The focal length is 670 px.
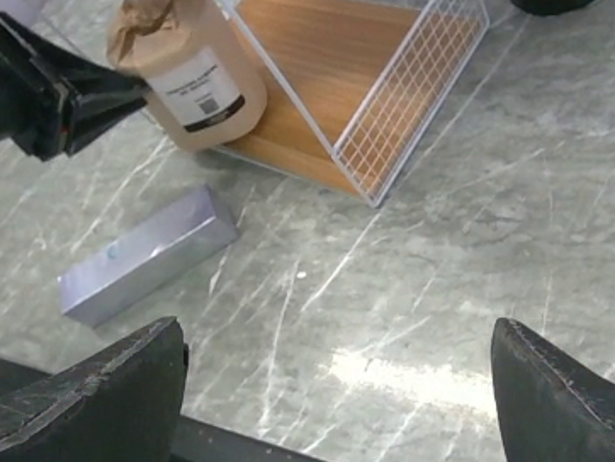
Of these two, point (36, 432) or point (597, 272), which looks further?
point (597, 272)

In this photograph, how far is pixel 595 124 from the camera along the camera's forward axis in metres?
0.49

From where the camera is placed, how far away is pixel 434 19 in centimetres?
60.1

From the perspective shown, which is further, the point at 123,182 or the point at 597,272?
the point at 123,182

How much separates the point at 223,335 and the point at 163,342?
1.419 ft

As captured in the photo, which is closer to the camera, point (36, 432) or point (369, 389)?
point (36, 432)

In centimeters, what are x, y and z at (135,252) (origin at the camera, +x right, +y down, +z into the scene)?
(-15.1, 1.9, 60.2)

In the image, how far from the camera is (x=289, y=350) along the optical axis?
523 millimetres

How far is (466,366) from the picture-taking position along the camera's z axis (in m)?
0.45

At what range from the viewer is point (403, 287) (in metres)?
0.50

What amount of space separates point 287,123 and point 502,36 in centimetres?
20.5

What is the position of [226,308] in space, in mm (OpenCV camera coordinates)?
(-68, 66, 573)

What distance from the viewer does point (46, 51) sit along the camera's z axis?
0.53m

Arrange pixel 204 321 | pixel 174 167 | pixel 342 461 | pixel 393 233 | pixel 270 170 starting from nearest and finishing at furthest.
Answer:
pixel 342 461, pixel 393 233, pixel 204 321, pixel 270 170, pixel 174 167

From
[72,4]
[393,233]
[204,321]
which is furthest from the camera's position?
[72,4]

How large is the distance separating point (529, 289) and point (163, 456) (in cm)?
36.7

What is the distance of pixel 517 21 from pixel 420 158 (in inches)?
5.97

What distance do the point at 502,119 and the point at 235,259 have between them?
256mm

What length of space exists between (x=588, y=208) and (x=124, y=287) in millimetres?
396

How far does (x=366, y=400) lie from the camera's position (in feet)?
1.55

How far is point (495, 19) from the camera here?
0.58 metres

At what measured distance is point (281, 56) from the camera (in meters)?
0.67

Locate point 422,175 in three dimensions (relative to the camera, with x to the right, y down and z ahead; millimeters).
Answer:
(94, -45, 541)
